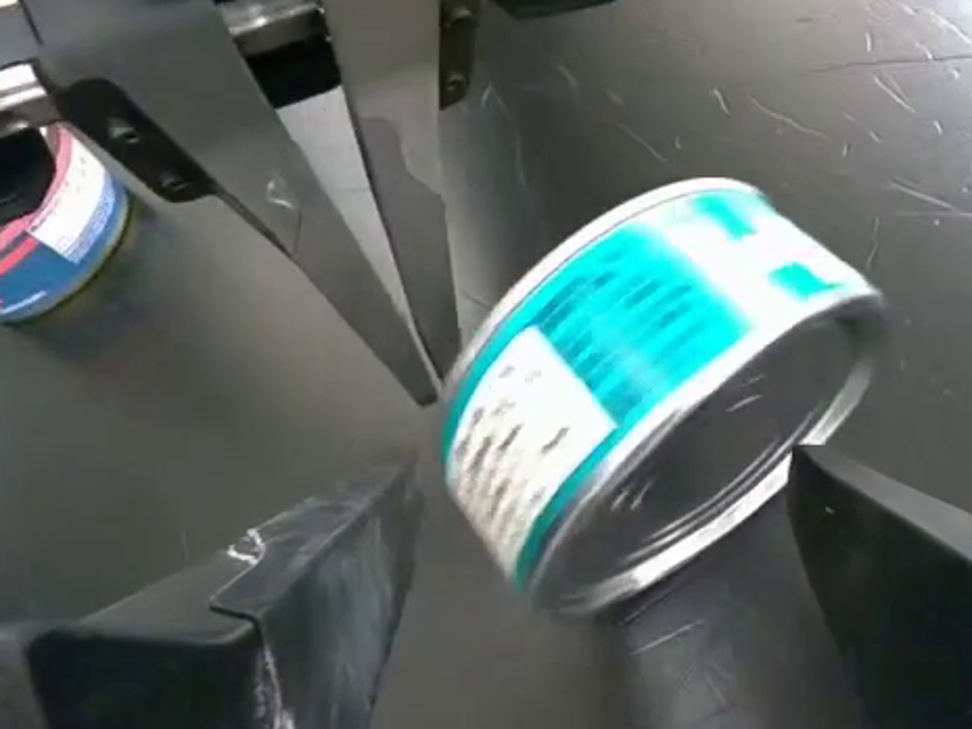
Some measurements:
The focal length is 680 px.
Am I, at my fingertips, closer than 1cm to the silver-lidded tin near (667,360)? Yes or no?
no

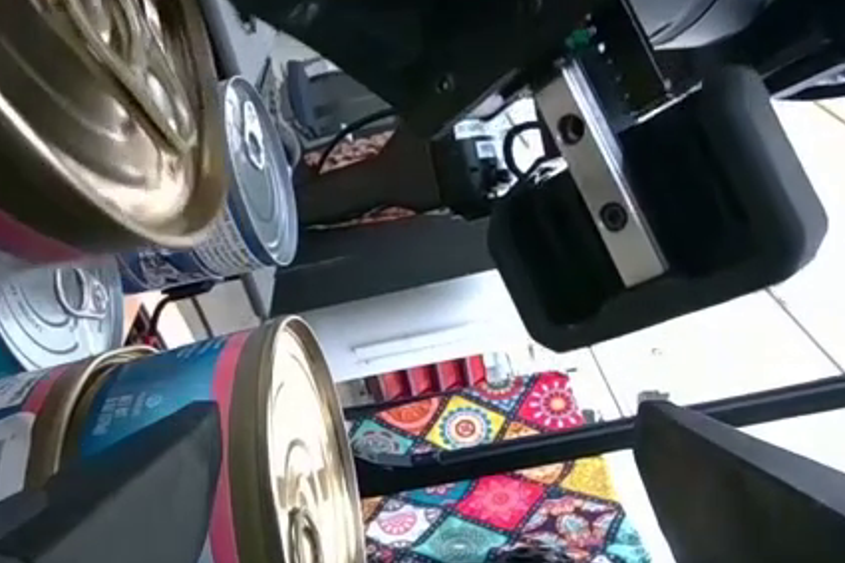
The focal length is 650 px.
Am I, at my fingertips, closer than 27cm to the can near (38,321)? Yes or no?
yes

